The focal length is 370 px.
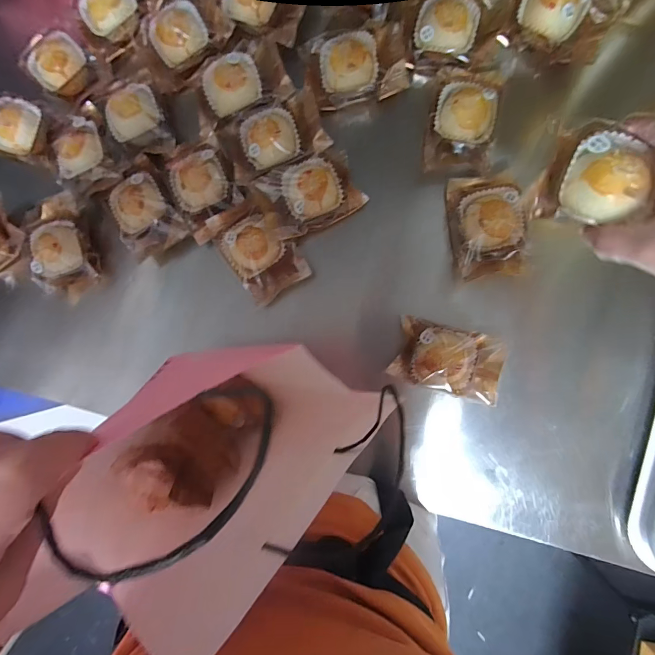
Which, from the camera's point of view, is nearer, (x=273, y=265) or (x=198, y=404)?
(x=198, y=404)

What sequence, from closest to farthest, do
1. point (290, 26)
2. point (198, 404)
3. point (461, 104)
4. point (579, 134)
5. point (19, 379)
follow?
point (579, 134) < point (198, 404) < point (461, 104) < point (290, 26) < point (19, 379)

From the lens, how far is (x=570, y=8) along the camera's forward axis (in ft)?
1.296

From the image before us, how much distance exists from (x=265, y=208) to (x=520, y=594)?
5.124 feet

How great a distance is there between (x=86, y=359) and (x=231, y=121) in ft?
2.869

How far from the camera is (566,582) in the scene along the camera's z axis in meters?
1.227

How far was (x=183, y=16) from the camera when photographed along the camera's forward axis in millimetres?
445

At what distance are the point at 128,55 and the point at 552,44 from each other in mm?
528

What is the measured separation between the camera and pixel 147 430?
1.086 ft

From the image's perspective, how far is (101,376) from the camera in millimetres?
1080

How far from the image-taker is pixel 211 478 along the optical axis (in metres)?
0.358

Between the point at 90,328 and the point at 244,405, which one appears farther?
the point at 90,328

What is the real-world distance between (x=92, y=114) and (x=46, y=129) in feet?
0.246

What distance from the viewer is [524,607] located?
50.63 inches

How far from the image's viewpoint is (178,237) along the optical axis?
463 mm

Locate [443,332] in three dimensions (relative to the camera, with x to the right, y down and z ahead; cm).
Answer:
(13.2, 0.6, 42.0)

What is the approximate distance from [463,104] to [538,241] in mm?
338

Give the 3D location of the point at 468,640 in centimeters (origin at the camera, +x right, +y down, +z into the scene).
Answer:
(50.6, 112.3, 133.0)

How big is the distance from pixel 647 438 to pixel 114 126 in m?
0.732

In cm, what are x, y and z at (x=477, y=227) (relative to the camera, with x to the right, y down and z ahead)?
(16.5, -11.0, 40.8)

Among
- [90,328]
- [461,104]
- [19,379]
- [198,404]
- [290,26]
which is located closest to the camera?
[198,404]

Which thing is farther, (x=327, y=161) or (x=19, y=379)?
(x=19, y=379)

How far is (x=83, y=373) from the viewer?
3.394ft
